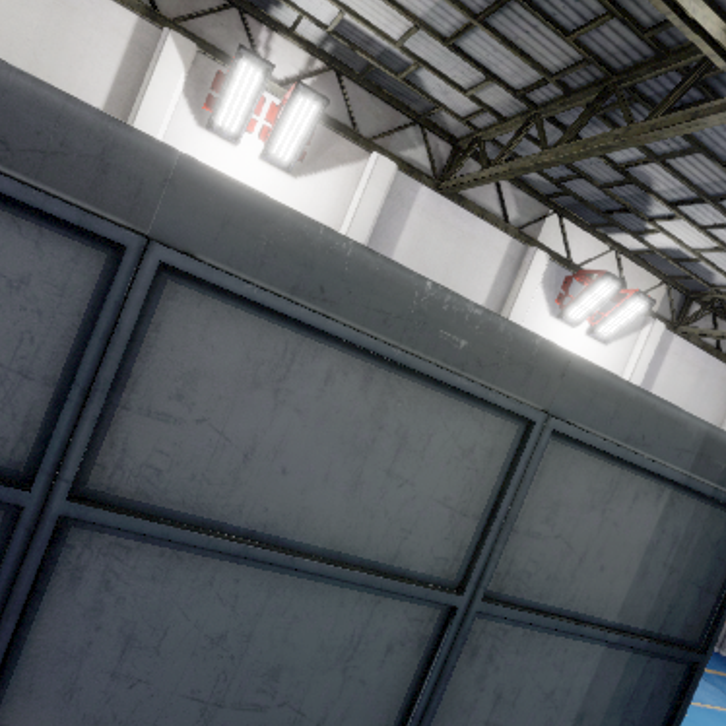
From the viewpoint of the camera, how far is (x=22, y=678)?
2502 millimetres

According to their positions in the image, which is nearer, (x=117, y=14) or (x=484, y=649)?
(x=484, y=649)

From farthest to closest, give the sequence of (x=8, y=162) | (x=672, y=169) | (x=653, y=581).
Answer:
1. (x=672, y=169)
2. (x=653, y=581)
3. (x=8, y=162)

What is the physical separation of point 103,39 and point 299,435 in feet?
34.8

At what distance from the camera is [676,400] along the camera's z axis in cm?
1607

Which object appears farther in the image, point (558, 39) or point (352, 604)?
point (558, 39)

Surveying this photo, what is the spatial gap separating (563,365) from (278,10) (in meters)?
10.5

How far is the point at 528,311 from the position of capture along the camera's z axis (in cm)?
1420

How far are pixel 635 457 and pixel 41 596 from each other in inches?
115

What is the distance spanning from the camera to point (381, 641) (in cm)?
301

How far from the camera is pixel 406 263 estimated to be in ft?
42.9

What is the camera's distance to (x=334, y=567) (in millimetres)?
2820

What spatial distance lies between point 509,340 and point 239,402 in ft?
4.24

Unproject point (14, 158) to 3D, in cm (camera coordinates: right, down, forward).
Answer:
(-115, -67, 225)

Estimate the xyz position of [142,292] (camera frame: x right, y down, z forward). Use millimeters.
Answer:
(-807, -251, 2425)

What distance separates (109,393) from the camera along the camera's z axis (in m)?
2.48

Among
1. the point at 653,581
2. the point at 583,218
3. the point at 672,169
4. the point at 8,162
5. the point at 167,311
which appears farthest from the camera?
the point at 583,218

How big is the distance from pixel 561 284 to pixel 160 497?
1326 centimetres

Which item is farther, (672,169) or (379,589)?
(672,169)

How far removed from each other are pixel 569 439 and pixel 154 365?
6.85 ft

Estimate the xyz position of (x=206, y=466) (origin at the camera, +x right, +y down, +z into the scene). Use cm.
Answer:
(-64, 44, 263)

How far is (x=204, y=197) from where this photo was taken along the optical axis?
2457 mm

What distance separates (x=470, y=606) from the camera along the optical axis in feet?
10.2
